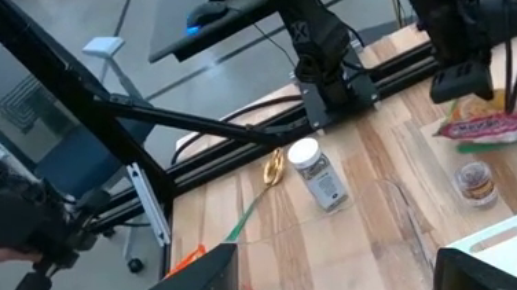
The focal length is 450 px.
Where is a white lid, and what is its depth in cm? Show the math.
Location: (304, 153)
Endpoints: (293, 163), (317, 140)
Span in pixels = sqrt((317 - 293)^2 + (163 - 140)^2) = 33 px
Actual span: about 4.5 cm
Depth = focal length * actual span / span in pixels = 450 * 4.5 / 33 = 61.4 cm
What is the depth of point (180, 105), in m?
2.884
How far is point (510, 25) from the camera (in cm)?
48.5
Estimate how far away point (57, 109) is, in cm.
207.3
